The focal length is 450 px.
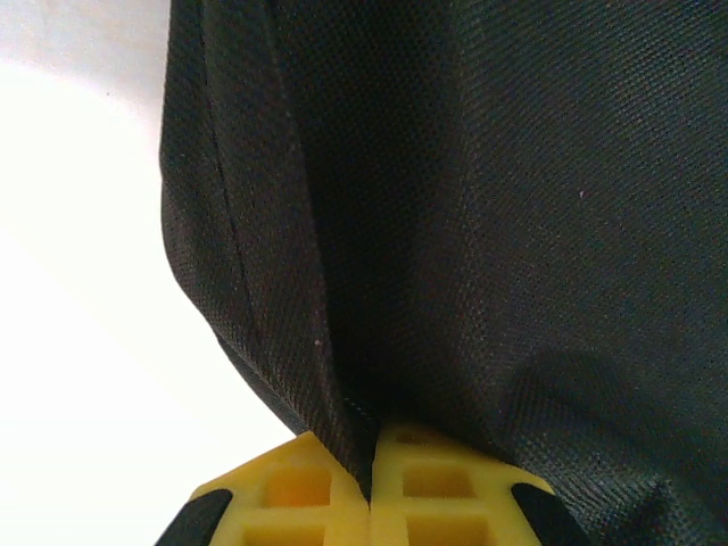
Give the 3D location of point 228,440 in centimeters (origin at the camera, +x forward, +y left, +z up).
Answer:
(23.1, 7.1, -8.9)

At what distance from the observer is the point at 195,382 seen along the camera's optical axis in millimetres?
218

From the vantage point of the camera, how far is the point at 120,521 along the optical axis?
22.5cm

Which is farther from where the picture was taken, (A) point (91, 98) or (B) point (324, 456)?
(A) point (91, 98)

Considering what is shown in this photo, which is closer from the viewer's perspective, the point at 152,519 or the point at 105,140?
the point at 105,140

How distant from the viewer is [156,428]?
0.717 feet

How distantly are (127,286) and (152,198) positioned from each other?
0.135ft

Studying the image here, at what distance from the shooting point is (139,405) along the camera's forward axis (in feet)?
0.699

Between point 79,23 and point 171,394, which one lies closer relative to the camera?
point 79,23

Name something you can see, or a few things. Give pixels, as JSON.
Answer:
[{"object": "backpack", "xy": [488, 205]}]

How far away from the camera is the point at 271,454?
74mm

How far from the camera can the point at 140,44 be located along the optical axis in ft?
0.579

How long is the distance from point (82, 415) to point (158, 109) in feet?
0.472

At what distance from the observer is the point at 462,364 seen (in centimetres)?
7.9

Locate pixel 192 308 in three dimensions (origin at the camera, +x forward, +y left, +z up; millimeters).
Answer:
(209, 81, -18)

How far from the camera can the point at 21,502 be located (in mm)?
208

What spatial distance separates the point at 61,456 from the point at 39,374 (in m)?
0.043

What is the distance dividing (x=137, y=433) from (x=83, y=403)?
29 mm
